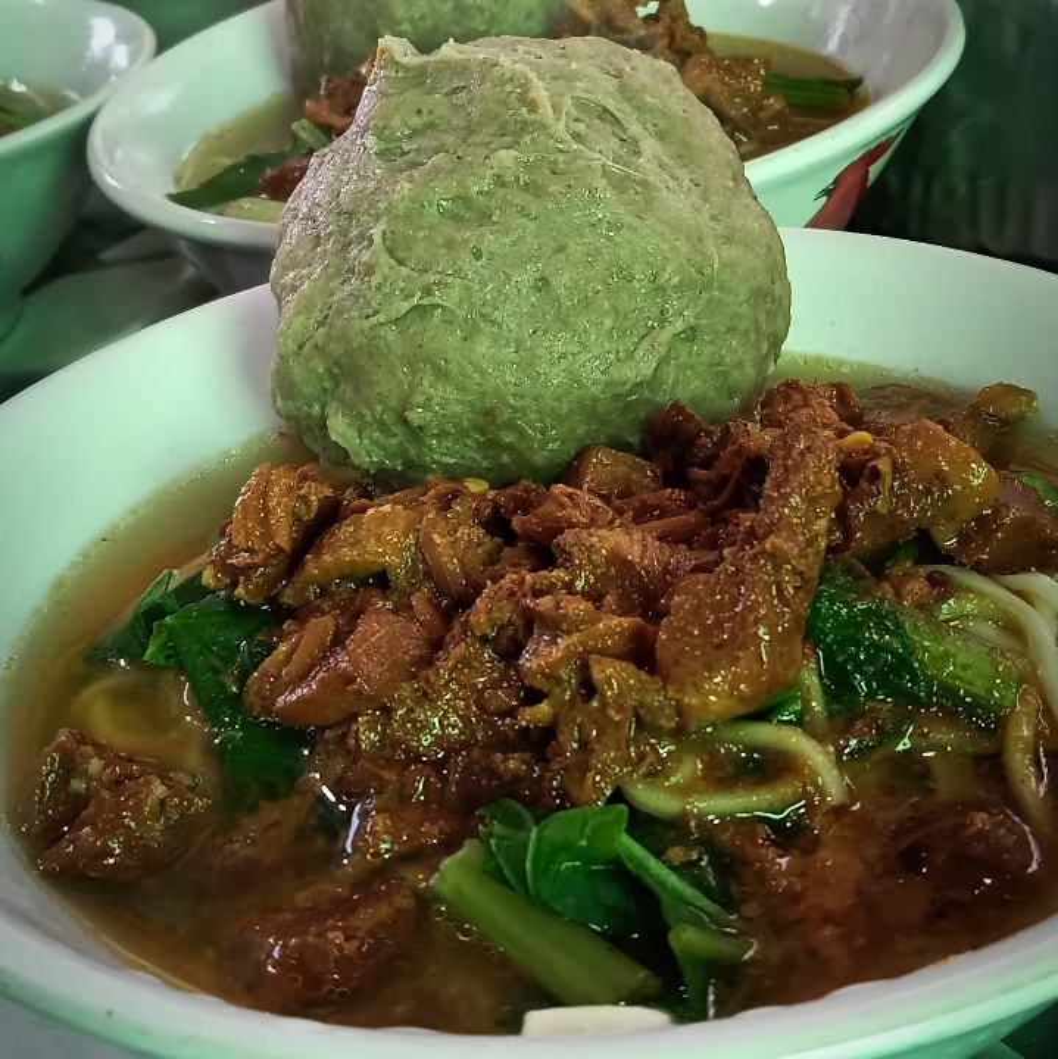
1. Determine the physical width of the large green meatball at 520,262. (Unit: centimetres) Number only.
7.3
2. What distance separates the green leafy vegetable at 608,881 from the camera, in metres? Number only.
0.229
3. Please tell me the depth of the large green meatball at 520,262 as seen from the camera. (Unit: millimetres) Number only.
259
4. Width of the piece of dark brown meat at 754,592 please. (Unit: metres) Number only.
0.016
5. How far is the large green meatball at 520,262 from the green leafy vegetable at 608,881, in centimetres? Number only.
9.0
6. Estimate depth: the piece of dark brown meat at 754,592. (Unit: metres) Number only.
0.237
